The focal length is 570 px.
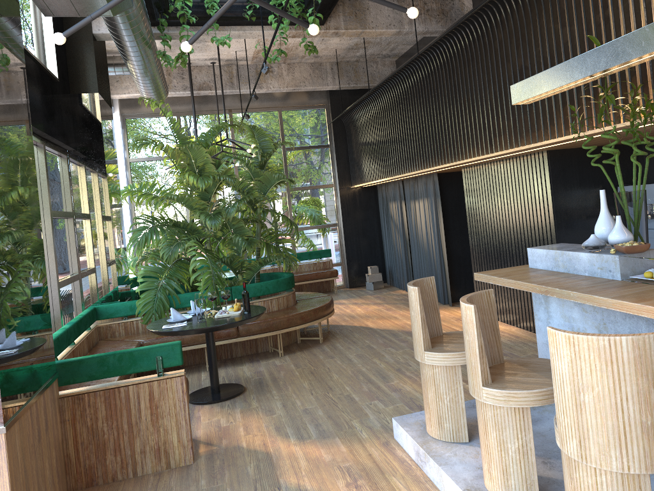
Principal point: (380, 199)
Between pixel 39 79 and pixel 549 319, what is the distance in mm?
4939

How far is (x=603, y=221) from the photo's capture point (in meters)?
3.76

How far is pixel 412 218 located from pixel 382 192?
169 cm

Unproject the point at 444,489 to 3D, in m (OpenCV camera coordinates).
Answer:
(0.35, 1.61, 3.16)

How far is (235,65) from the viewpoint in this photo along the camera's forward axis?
34.0ft

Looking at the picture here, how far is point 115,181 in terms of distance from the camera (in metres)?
7.23

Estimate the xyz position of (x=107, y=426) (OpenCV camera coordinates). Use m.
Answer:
(-1.83, 1.51, 3.79)

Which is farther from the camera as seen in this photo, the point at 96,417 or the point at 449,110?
the point at 449,110

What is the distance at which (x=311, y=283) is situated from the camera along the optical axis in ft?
37.2

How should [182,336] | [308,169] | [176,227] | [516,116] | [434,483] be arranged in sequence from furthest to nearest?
[308,169] > [176,227] > [182,336] > [516,116] > [434,483]

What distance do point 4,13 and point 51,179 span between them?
2.85 m

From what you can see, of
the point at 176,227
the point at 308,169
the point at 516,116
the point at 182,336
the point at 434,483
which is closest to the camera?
the point at 434,483

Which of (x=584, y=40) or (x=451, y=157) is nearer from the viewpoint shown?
(x=584, y=40)

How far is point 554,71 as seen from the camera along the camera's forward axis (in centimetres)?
384

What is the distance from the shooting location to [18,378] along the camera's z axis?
3.01 meters

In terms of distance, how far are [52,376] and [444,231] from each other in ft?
19.9

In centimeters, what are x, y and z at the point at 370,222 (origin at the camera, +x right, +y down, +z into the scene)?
(-21, 47, 1168)

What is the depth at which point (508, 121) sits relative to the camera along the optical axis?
5.62 m

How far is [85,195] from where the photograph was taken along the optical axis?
21.3 ft

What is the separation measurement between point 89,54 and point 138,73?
0.54 metres

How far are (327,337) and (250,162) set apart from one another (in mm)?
2578

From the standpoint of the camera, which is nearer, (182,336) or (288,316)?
(182,336)

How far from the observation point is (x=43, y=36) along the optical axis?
5.83m
